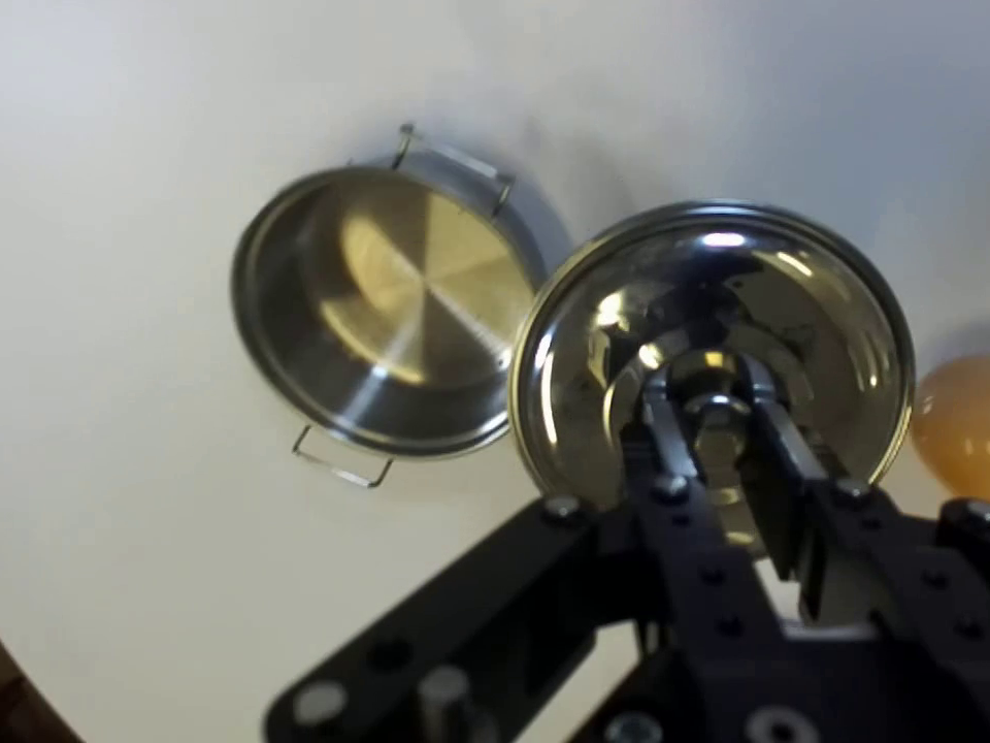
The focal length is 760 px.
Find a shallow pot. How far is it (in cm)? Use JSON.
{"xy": [383, 315], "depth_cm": 27.2}
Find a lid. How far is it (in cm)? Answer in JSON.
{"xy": [710, 303], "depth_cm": 18.4}
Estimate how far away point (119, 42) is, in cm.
24.1
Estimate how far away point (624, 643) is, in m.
0.345
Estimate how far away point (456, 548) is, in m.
0.329
